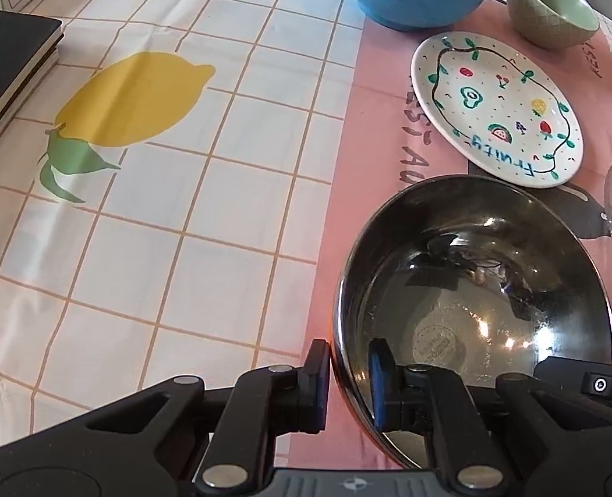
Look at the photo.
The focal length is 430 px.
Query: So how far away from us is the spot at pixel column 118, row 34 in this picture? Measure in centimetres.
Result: ~25.7 cm.
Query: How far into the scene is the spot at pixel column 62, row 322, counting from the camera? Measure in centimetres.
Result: ~18.6 cm.
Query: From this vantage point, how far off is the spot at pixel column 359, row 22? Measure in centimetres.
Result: ~29.9 cm.
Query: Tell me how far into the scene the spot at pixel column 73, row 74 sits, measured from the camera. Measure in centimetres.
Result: ~24.1 cm.
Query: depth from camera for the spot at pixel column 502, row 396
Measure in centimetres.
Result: ~8.7 cm.
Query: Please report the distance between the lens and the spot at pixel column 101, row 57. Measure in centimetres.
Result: ~24.9 cm.
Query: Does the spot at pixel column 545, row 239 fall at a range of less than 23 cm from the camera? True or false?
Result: True.
